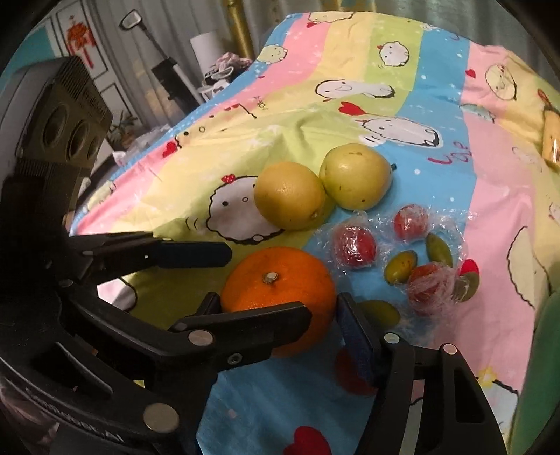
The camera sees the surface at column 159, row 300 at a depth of 5.7 inches.
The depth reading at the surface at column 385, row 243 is 5.9 inches.
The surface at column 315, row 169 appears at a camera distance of 8.3 inches.
